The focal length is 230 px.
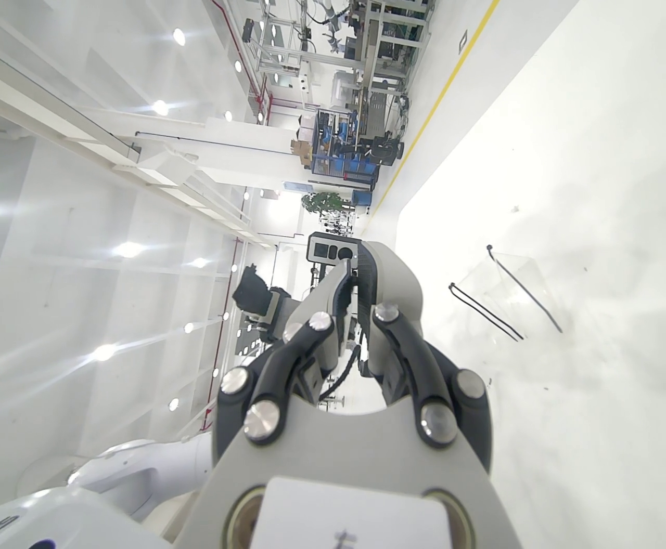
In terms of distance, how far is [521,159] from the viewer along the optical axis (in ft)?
0.90

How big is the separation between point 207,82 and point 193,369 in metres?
6.54

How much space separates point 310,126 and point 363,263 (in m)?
5.25

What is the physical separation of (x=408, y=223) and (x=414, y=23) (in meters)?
3.80

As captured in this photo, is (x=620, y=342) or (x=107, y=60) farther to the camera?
(x=107, y=60)

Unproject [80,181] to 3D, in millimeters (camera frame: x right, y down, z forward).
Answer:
(-4309, -1191, 3662)

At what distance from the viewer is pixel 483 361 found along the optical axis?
0.938 feet

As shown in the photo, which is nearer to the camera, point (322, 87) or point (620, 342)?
point (620, 342)

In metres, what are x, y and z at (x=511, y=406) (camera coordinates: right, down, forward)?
(0.162, 0.153, 0.237)

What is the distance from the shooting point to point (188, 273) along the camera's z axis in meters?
5.41

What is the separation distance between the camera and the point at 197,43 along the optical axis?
460.8cm

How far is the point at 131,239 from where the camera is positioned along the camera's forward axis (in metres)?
4.32

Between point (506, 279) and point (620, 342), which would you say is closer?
point (620, 342)

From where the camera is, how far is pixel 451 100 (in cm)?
210.6

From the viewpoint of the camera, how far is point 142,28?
3751mm

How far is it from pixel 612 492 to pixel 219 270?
747.1cm

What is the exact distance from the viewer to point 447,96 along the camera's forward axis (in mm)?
2201
